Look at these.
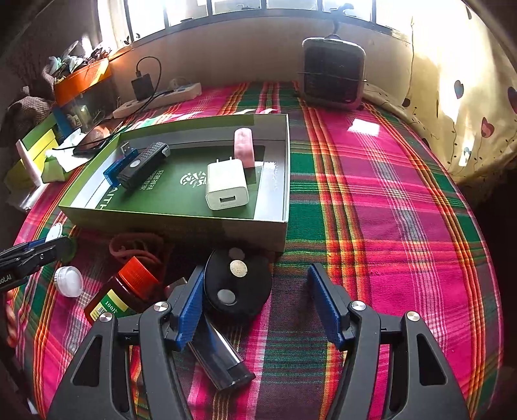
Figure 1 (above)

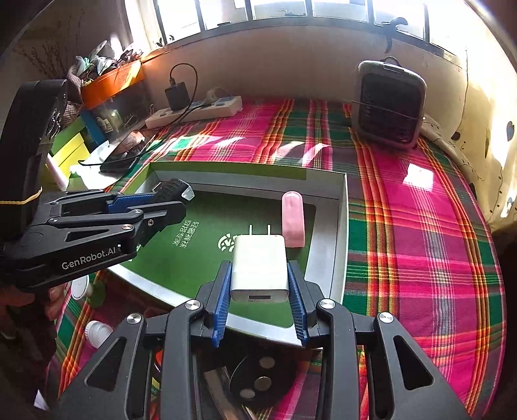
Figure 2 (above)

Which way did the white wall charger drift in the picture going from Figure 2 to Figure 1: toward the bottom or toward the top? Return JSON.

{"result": "toward the top"}

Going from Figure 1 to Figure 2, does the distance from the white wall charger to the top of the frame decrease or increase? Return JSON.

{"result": "increase"}

